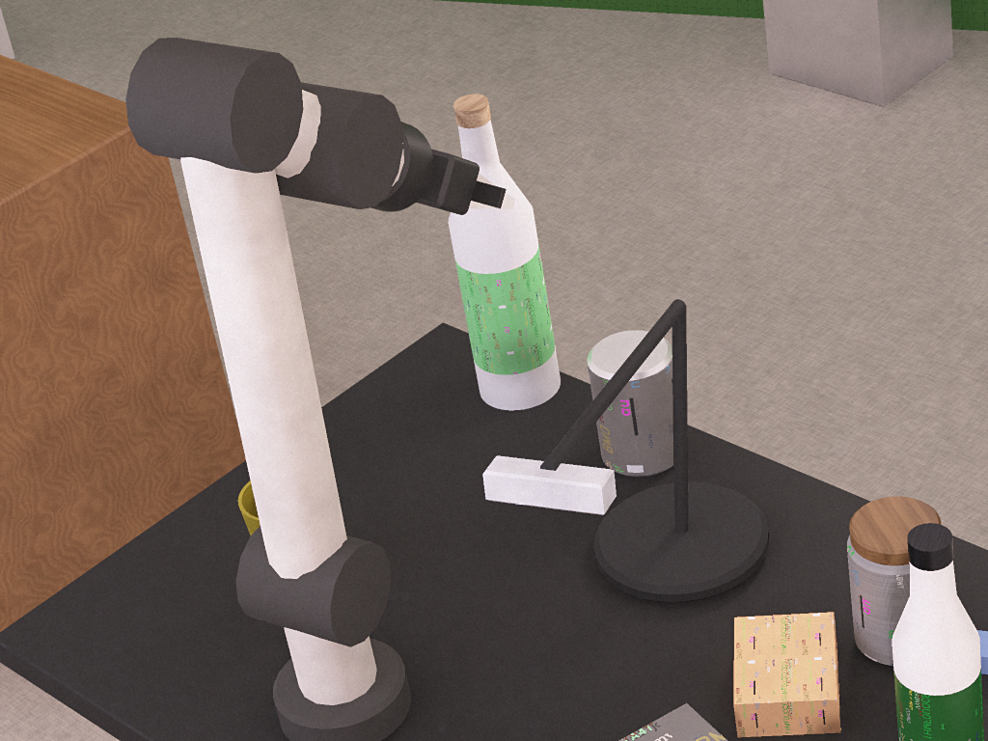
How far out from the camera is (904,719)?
1.67 m

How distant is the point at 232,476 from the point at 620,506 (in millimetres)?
377

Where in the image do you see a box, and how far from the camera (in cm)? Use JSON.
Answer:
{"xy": [785, 675], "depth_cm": 179.4}

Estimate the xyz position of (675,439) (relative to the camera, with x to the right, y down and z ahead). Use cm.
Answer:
(14.9, 5.6, 195.2)

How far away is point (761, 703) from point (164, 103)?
62.9 cm

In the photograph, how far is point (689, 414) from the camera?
3.50 metres

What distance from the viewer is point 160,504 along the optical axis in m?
3.41

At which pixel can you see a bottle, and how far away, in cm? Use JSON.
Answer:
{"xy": [502, 280], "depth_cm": 210.6}

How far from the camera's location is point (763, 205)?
3.94 meters

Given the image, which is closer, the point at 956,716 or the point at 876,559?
the point at 956,716

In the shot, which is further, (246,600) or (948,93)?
(948,93)

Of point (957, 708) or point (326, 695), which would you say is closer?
point (957, 708)

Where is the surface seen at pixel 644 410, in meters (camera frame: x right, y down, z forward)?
(0.129, 0.034, 2.033)

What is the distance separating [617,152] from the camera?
13.639ft

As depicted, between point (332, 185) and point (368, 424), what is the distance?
595 mm

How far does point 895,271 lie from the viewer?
372.6 centimetres

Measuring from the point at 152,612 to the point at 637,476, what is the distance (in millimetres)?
432

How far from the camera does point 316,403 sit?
1.72 metres

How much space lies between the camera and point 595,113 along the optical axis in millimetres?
4285
